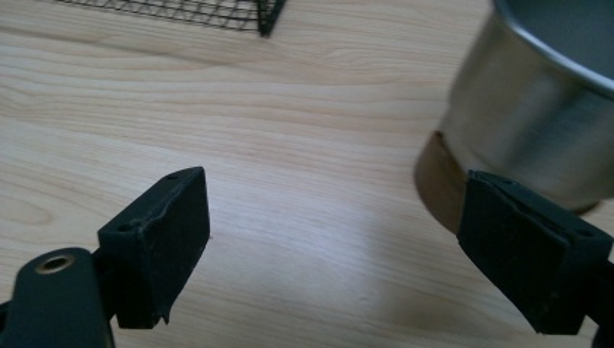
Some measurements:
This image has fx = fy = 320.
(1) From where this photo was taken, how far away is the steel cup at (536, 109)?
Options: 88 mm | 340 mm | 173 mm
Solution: 88 mm
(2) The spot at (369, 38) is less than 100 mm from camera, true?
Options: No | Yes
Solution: No
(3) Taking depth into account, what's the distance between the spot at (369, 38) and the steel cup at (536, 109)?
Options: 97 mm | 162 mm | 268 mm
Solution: 162 mm
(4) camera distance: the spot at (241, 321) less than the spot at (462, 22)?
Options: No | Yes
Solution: Yes
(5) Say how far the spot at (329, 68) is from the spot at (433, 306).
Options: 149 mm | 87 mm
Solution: 149 mm
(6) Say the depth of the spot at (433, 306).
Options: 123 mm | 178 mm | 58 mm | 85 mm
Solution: 123 mm
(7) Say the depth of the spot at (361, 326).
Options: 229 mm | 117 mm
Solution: 117 mm
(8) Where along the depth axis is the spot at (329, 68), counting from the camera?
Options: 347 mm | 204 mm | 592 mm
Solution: 204 mm
